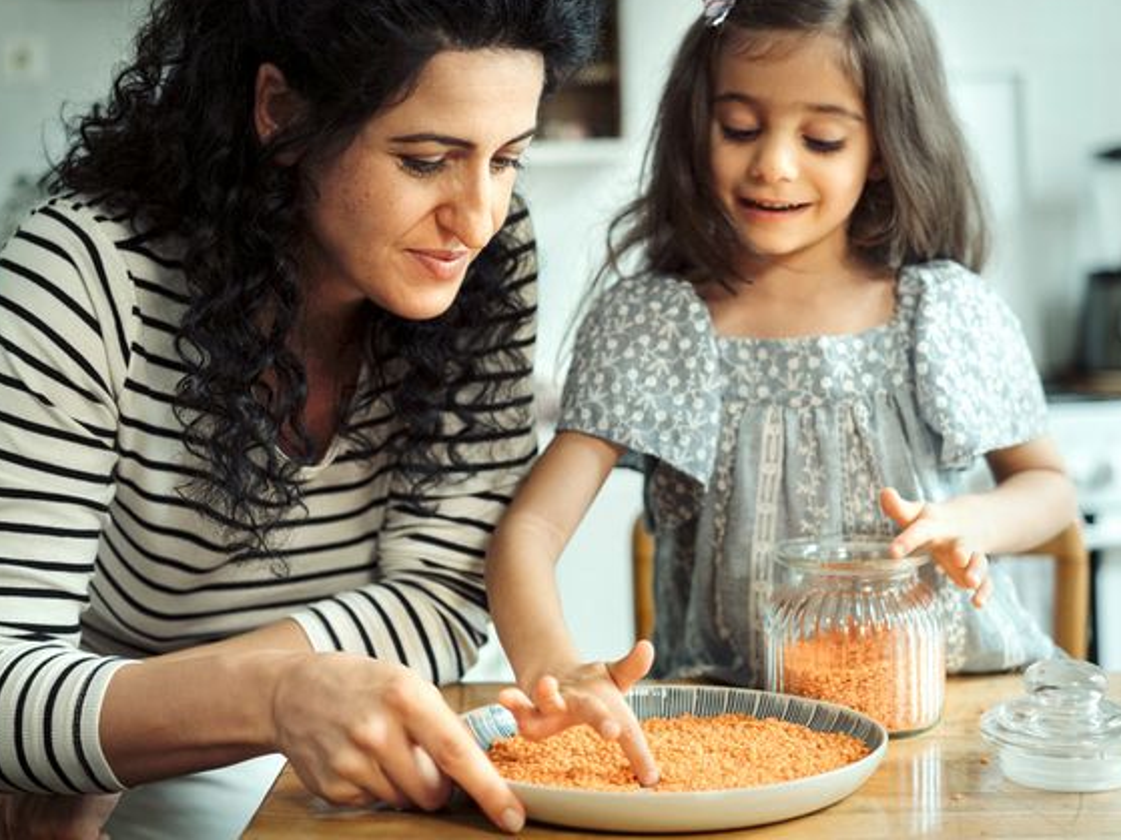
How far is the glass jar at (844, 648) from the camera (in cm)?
117.6
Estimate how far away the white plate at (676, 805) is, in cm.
96.8
